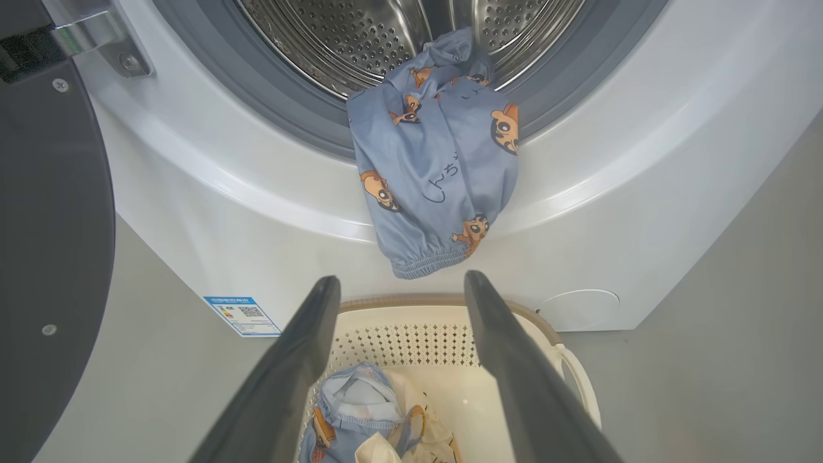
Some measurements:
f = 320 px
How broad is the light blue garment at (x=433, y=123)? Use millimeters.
115 mm
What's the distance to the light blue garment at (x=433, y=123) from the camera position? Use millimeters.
224 mm
